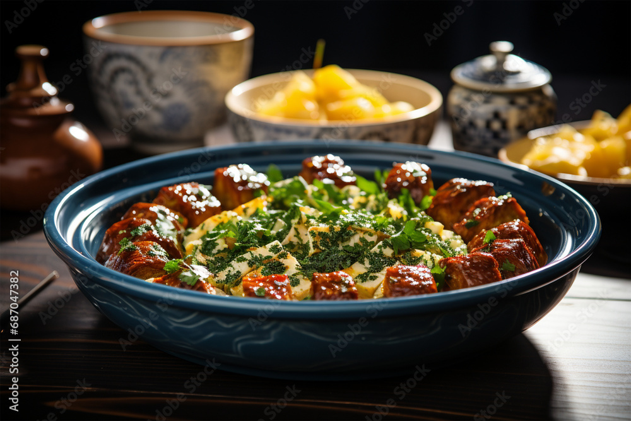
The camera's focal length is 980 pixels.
the white and blue ceramic cup at (166, 74) distance to camera (meters): 0.809
the blue and white lidded jar width (real) (meters): 0.094
the jar lid at (500, 71) vs the small bowl of yellow fruit at (333, 106) bigger: small bowl of yellow fruit
camera proximity the jar lid at (500, 71) vs the large blue ceramic bowl at (320, 322): large blue ceramic bowl
the white and blue ceramic cup at (166, 74) width across (meters): 0.139
